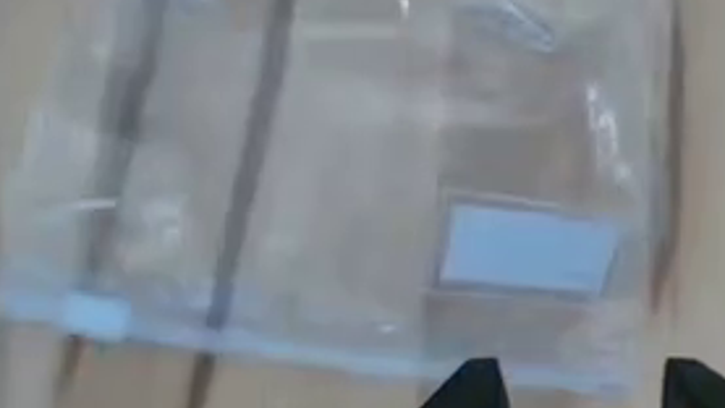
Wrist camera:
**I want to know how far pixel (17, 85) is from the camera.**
9.3 inches

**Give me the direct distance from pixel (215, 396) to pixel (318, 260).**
1.7 inches

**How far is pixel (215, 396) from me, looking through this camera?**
8.6 inches

